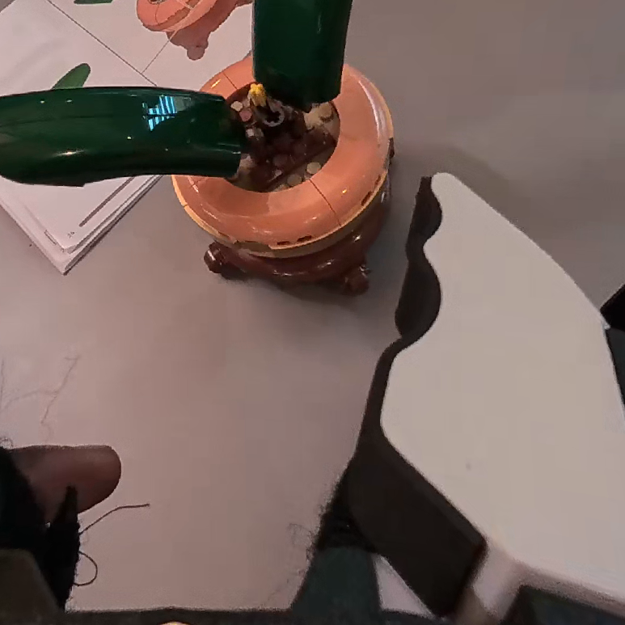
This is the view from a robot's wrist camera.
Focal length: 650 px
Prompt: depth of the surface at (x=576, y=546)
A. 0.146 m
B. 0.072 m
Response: B. 0.072 m

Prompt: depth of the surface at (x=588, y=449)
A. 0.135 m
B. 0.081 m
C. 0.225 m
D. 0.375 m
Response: B. 0.081 m

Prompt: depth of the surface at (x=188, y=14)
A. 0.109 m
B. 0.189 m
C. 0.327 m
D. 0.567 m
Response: C. 0.327 m

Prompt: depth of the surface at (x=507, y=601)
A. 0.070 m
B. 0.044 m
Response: A. 0.070 m

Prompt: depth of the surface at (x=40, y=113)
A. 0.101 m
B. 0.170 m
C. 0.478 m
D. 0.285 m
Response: B. 0.170 m

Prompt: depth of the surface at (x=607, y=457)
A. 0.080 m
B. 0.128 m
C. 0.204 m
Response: A. 0.080 m

